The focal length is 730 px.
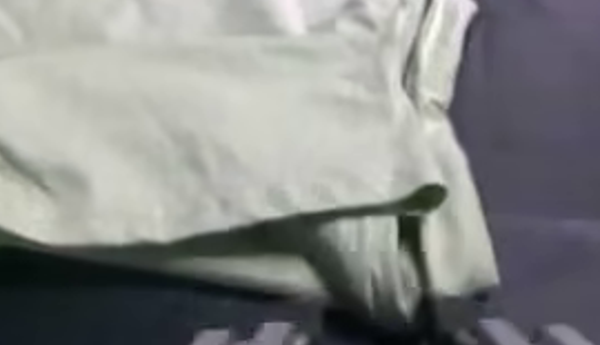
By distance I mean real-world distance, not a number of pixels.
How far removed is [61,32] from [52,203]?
0.371 feet

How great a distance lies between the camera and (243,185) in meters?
0.265

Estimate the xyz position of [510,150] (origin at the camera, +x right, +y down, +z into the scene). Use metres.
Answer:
(0.090, -0.010, 0.309)

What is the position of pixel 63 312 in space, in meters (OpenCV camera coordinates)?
(-0.079, 0.046, 0.250)

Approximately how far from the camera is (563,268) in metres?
0.263

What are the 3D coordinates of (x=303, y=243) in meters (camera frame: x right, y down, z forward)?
(0.002, 0.025, 0.264)

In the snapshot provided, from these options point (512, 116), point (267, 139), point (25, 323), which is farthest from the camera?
point (512, 116)

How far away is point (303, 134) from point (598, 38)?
18.8 centimetres

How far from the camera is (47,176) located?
0.275 m

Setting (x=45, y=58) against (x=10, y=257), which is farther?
(x=45, y=58)

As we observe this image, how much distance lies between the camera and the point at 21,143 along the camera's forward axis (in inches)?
11.11

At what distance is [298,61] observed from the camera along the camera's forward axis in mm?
312

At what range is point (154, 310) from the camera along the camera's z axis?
0.250 m

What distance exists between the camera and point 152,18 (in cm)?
36.1

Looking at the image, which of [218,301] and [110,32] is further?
[110,32]

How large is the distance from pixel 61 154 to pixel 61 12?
112mm

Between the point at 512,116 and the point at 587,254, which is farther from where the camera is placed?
the point at 512,116

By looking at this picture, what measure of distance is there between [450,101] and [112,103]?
0.487 feet

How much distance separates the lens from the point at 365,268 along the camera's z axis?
26.2 cm

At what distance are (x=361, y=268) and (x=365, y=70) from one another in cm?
8.9

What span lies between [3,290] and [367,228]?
0.128 m

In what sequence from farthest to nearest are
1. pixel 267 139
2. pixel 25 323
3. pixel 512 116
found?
pixel 512 116
pixel 267 139
pixel 25 323

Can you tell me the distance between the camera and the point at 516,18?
1.273 ft
